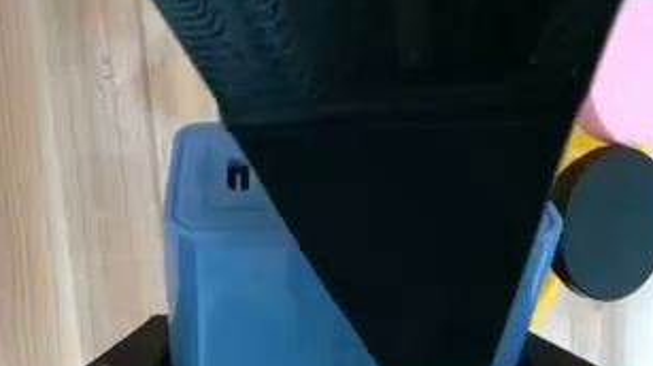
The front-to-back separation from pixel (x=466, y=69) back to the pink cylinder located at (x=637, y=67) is 6.2 in.
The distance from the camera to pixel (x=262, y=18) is 1.9 in.
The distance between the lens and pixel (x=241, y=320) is 3.0 in.
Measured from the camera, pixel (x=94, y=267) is 9.1 in away.
